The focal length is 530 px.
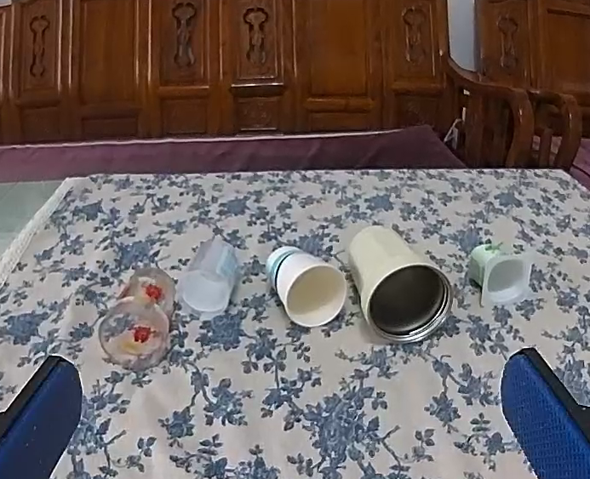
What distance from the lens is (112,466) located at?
378 millimetres

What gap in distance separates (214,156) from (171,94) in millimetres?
303

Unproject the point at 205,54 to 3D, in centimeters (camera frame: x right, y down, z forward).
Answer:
(-27.1, -55.8, 149.6)

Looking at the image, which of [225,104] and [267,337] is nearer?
[267,337]

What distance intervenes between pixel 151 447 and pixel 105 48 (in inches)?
55.19

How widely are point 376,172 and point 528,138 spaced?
0.366m

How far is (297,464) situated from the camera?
1.288 ft

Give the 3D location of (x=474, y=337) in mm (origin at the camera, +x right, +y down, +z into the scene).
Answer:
(192, 106, 533)

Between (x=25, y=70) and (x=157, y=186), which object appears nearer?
(x=157, y=186)

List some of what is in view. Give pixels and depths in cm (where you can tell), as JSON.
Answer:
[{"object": "white paper cup", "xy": [307, 284], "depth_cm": 53.9}, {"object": "carved wooden sofa", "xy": [208, 75], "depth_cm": 151.0}, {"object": "clear plastic cup", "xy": [210, 275]}, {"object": "large cream metal-lined cup", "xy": [397, 282]}, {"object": "small green cup", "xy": [501, 273], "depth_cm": 57.1}, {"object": "blue-flowered tablecloth", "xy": [294, 448], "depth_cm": 40.7}]

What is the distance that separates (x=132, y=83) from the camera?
4.937 feet

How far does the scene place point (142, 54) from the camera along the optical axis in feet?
4.877

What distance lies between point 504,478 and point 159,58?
1.468 meters

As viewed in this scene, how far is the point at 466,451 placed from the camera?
0.396 m

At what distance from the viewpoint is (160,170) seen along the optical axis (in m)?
1.283

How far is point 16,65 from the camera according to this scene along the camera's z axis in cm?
147.4

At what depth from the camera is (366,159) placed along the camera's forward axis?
4.337ft

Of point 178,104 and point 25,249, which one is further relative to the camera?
point 178,104
